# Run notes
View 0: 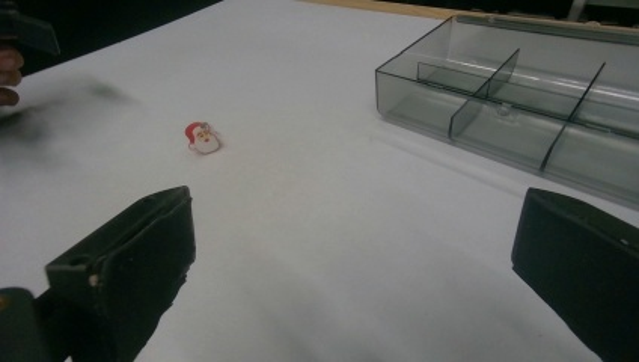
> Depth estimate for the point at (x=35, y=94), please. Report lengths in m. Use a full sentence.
The point at (x=35, y=94) appears at a camera distance of 0.394 meters.
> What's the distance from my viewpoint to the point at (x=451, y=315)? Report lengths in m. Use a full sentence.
The distance from the camera to the point at (x=451, y=315) is 0.150 meters.
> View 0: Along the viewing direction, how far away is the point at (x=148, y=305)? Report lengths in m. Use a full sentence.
The point at (x=148, y=305) lies at roughly 0.062 meters from the camera.
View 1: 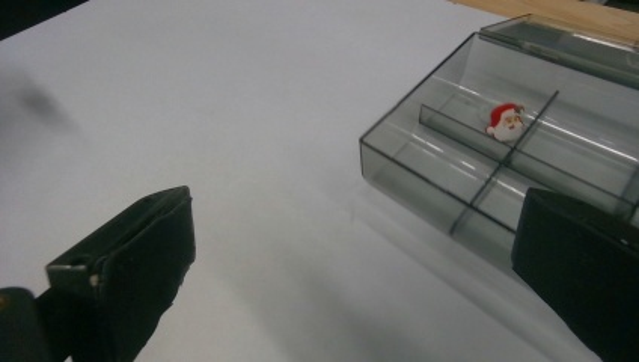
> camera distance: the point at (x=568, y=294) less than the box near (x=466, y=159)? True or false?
true
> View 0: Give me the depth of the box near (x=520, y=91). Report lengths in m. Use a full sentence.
From where the picture was taken, the box near (x=520, y=91) is about 0.260 meters away.
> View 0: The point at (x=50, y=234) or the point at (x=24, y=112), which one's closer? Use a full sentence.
Comparing the point at (x=24, y=112) and the point at (x=50, y=234), the smaller distance from the camera belongs to the point at (x=50, y=234).
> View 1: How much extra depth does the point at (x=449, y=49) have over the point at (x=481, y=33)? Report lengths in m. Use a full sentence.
Along the depth axis, the point at (x=449, y=49) lies beyond the point at (x=481, y=33) by 0.066 meters.
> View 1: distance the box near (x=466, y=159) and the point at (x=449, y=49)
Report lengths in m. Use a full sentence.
Between the box near (x=466, y=159) and the point at (x=449, y=49), the distance is 0.124 meters.
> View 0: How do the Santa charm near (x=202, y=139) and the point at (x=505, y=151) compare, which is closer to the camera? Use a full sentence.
Of the Santa charm near (x=202, y=139) and the point at (x=505, y=151), the one in front from the camera's view is the point at (x=505, y=151).
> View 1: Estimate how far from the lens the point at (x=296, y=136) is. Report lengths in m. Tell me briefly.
The depth of the point at (x=296, y=136) is 0.244 meters.
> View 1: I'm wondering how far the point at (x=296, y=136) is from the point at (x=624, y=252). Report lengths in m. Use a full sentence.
In the real scene, the point at (x=624, y=252) and the point at (x=296, y=136) are separated by 0.203 meters, point to point.
